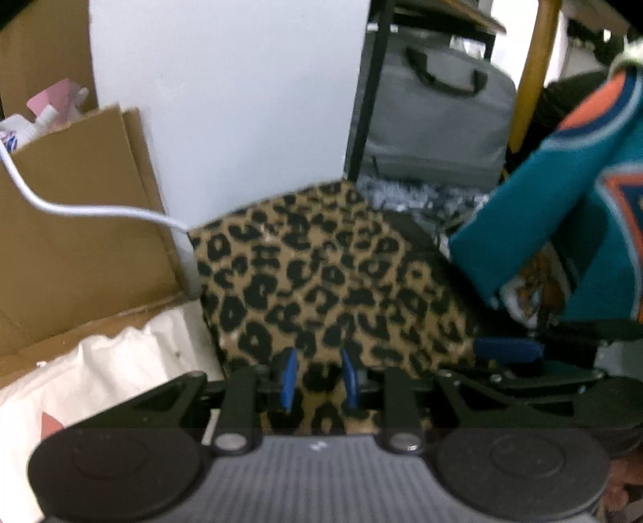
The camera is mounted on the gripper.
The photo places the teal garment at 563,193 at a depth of 0.188 m.
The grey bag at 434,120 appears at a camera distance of 0.480 m.
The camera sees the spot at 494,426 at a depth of 0.060 m.
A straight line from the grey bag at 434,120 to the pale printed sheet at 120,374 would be 0.619 m long.
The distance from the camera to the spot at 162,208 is 0.240 m.
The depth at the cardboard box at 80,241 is 0.214 m.
